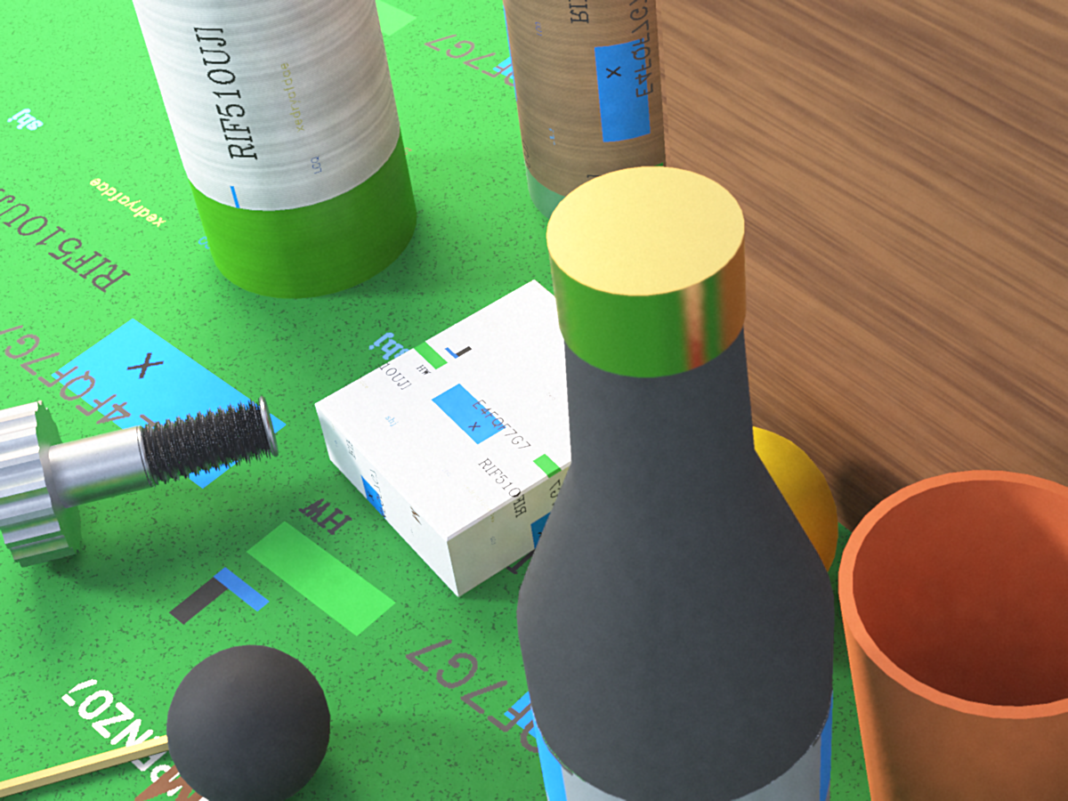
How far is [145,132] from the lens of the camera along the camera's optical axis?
0.697m

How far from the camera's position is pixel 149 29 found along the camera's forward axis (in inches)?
21.90

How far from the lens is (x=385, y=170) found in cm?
60.3

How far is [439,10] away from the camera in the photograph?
0.736 metres

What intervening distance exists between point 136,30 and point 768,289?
1.223 ft

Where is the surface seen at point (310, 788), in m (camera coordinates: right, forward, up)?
(-0.060, 0.477, -0.105)

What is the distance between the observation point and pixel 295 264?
0.607 metres

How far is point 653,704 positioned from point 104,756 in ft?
0.749

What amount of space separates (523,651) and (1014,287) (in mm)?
151

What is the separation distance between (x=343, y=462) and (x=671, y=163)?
141mm

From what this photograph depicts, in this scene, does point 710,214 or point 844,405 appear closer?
point 710,214

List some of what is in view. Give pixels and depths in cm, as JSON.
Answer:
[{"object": "ball", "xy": [248, 725], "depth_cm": 44.6}, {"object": "box", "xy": [463, 437], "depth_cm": 52.5}]

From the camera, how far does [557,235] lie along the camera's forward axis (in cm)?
27.0

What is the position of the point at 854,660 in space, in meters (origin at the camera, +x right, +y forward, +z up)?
(0.071, 0.394, -0.058)

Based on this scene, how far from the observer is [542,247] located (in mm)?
623

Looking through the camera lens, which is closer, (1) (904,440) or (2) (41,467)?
(1) (904,440)

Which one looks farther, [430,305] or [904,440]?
[430,305]

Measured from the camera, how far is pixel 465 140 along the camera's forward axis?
2.204ft
